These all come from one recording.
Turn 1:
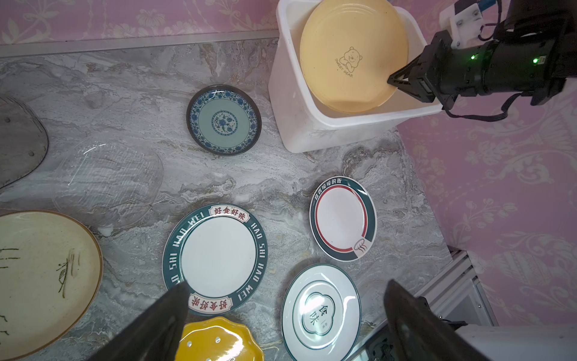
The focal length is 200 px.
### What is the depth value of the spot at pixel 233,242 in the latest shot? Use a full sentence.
In camera coordinates, the spot at pixel 233,242 in the latest shot has a depth of 39.3 centimetres.

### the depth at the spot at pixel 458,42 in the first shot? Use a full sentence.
The spot at pixel 458,42 in the first shot lies at roughly 30.5 centimetres from the camera.

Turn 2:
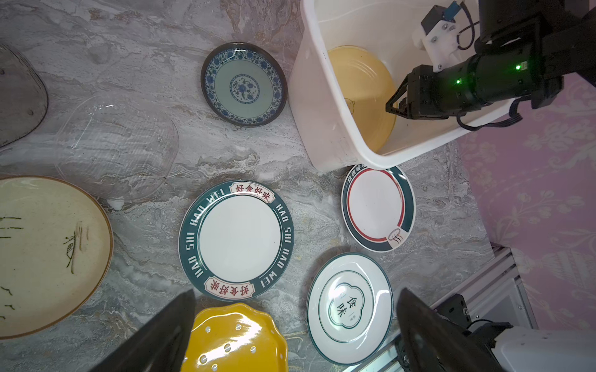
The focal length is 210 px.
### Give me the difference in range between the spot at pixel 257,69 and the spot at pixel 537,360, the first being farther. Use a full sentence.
The camera's distance to the spot at pixel 257,69 is greater than its distance to the spot at pixel 537,360 by 13.9 centimetres.

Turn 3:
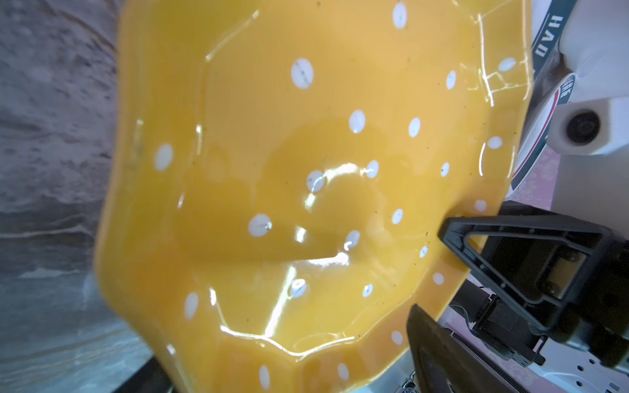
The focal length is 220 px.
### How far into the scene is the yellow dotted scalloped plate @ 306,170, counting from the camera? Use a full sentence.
The image puts the yellow dotted scalloped plate @ 306,170 at a depth of 9.6 centimetres.

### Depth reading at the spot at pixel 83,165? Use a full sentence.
The spot at pixel 83,165 sits 6.6 centimetres from the camera.

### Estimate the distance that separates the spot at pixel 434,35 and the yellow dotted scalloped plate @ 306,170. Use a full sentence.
distance from the spot at pixel 434,35 to the yellow dotted scalloped plate @ 306,170 is roughly 7.9 centimetres

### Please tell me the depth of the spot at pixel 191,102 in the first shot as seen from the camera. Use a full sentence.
Looking through the camera, the spot at pixel 191,102 in the first shot is about 41.0 centimetres away.

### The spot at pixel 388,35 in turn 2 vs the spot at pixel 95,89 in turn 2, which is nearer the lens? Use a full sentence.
Between the spot at pixel 388,35 in turn 2 and the spot at pixel 95,89 in turn 2, the lens is nearest to the spot at pixel 95,89 in turn 2.

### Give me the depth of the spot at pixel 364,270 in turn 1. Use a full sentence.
Along the camera's viewing axis, the spot at pixel 364,270 in turn 1 is 47.7 centimetres out.

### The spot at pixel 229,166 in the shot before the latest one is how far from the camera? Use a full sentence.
The camera sees the spot at pixel 229,166 in the shot before the latest one at a depth of 36.6 centimetres.

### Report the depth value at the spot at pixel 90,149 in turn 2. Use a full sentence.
The range from the camera to the spot at pixel 90,149 in turn 2 is 30.9 centimetres.

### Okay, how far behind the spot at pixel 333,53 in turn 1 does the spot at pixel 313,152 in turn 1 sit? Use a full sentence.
The camera's distance to the spot at pixel 313,152 in turn 1 is greater than its distance to the spot at pixel 333,53 in turn 1 by 11.6 centimetres.

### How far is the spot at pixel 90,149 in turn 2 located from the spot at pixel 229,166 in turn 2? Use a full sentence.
Going straight from the spot at pixel 90,149 in turn 2 to the spot at pixel 229,166 in turn 2 covers 19.7 centimetres.

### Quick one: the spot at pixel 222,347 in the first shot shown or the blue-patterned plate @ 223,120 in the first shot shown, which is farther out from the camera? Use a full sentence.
Of the pair the blue-patterned plate @ 223,120 in the first shot shown and the spot at pixel 222,347 in the first shot shown, the one farther out is the blue-patterned plate @ 223,120 in the first shot shown.

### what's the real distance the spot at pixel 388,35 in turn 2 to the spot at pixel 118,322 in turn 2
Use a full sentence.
A string stretched from the spot at pixel 388,35 in turn 2 to the spot at pixel 118,322 in turn 2 would measure 64.4 centimetres.

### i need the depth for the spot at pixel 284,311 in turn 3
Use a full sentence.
The spot at pixel 284,311 in turn 3 sits 11.6 centimetres from the camera.

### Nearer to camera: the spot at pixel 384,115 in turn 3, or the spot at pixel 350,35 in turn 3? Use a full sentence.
In the depth comparison of the spot at pixel 384,115 in turn 3 and the spot at pixel 350,35 in turn 3, the closer one is the spot at pixel 350,35 in turn 3.

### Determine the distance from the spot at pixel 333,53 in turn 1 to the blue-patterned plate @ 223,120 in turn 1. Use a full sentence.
From the spot at pixel 333,53 in turn 1 to the blue-patterned plate @ 223,120 in turn 1 it is 25.4 centimetres.

